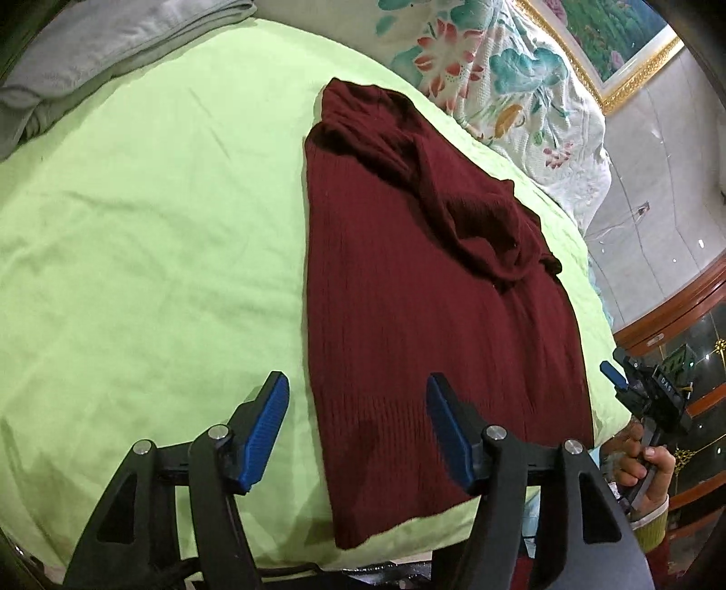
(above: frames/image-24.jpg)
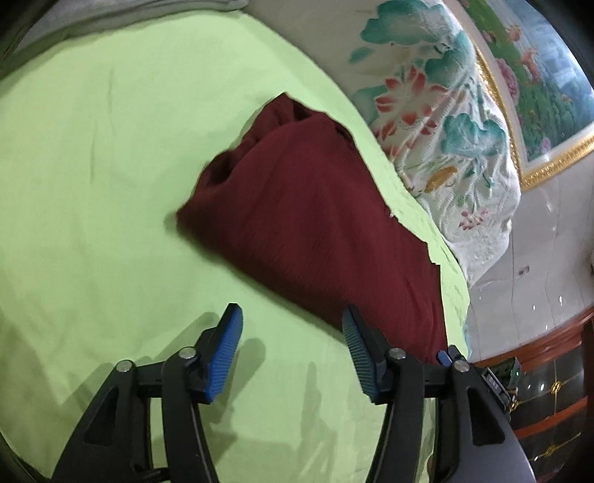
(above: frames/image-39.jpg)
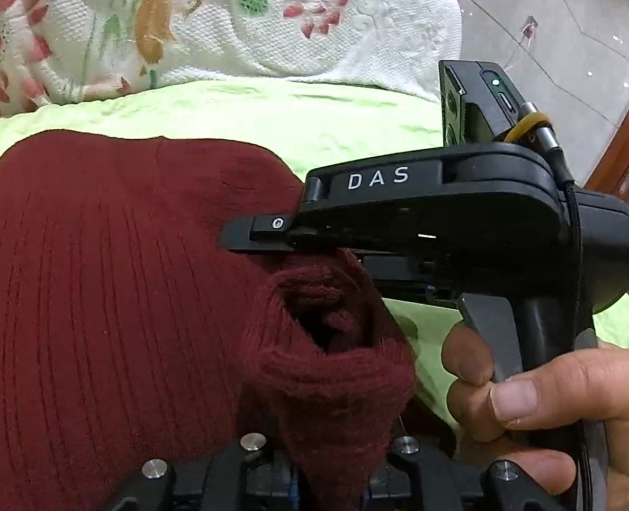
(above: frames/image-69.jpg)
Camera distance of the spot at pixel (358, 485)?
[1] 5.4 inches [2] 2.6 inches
2

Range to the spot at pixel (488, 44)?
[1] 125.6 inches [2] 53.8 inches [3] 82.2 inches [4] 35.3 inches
4

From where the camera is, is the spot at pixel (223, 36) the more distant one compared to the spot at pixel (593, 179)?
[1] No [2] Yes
1

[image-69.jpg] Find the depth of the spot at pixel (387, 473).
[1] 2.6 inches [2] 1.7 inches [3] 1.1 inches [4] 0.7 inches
1

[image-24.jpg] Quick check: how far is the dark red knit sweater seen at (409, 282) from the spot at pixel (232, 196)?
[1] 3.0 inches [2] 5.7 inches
2

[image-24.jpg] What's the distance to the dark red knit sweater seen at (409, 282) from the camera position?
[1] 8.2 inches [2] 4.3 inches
1

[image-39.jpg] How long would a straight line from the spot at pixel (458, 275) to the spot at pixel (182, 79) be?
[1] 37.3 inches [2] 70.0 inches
1

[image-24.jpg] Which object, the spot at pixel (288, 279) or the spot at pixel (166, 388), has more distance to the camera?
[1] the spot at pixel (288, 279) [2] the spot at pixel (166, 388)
1

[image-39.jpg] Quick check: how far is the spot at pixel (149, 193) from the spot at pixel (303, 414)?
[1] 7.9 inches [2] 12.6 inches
1

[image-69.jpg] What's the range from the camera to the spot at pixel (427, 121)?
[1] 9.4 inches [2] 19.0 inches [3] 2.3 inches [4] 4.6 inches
2

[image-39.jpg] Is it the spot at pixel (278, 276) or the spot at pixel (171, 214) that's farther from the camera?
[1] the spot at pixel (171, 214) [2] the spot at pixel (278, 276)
2

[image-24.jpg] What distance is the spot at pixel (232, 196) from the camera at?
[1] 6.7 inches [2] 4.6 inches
1

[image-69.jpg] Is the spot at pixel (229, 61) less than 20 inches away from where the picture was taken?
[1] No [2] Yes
2

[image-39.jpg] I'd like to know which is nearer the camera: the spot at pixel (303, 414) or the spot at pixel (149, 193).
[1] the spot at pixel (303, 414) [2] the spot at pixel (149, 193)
2

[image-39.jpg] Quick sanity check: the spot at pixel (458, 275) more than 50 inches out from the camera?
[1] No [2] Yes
1

